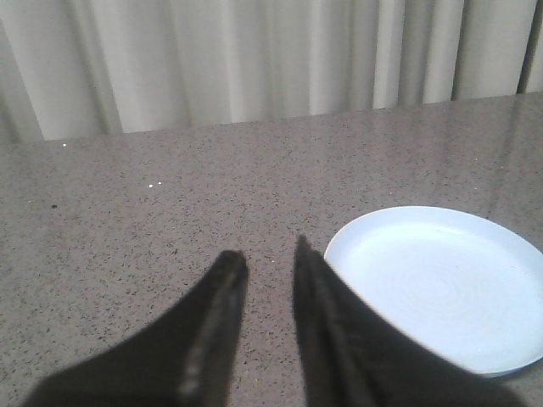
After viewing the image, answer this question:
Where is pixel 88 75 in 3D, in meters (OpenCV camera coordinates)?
(-0.283, -0.169, 0.646)

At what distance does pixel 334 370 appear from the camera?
0.248ft

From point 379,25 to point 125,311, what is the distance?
53.4 centimetres

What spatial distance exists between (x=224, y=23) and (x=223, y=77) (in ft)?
0.265

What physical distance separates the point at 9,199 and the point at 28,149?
15.7 cm

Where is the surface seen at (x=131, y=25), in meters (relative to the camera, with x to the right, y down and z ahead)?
(-0.201, -0.227, 0.599)

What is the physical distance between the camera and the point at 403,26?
25.18 inches

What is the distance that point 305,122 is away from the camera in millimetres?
669

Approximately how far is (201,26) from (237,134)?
0.166 m

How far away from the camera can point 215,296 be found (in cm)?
9.0

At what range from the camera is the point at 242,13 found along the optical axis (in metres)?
0.606

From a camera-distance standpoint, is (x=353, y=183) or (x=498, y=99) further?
(x=498, y=99)

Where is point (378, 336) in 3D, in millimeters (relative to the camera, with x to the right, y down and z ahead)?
(19, 27, 75)

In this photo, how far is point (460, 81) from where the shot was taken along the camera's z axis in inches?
28.24

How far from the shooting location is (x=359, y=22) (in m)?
0.637

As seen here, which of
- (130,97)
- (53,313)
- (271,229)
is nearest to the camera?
(53,313)

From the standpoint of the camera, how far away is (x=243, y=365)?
30.3 centimetres

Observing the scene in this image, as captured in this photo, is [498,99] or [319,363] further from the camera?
[498,99]

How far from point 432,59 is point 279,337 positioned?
540mm

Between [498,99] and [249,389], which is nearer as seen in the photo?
[249,389]

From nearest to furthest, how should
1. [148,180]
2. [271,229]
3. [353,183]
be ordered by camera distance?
[271,229]
[353,183]
[148,180]

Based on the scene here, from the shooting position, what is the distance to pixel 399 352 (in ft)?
0.229

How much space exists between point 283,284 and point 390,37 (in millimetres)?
448
